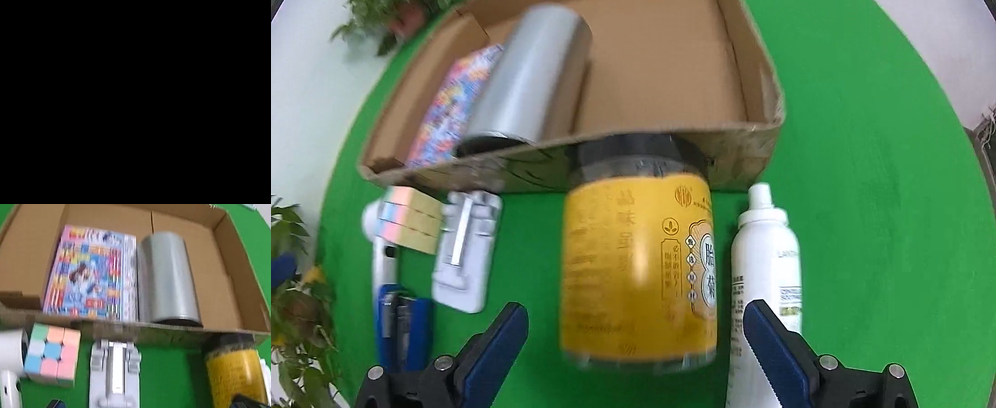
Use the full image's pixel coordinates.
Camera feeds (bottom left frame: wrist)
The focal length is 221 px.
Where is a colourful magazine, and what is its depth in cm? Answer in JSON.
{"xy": [92, 271], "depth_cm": 29.8}
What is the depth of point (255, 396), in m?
0.249
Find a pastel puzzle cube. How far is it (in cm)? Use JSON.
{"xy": [53, 356], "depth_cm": 22.6}
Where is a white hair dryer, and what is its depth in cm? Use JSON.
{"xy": [5, 365], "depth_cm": 21.4}
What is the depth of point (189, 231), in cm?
46.1
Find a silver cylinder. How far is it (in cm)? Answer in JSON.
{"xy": [167, 278], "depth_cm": 27.8}
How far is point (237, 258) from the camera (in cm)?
40.8
